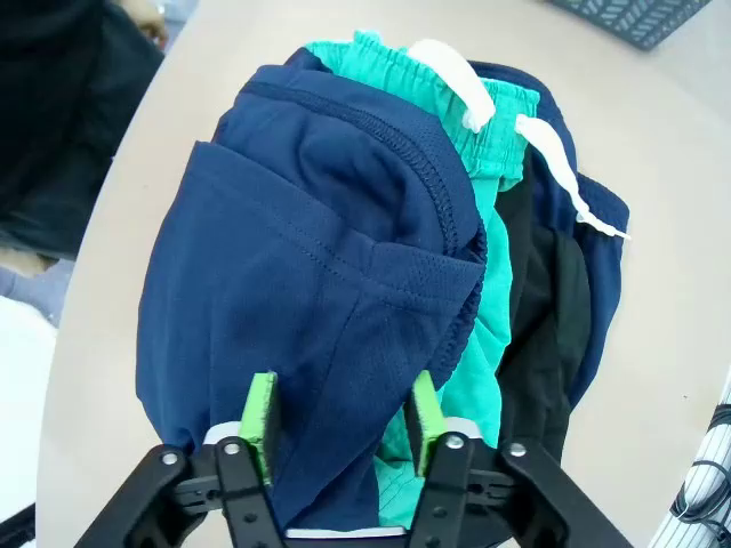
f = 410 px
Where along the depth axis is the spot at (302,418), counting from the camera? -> 141 mm
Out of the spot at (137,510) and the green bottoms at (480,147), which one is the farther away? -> The green bottoms at (480,147)
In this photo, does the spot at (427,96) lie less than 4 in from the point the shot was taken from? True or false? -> False
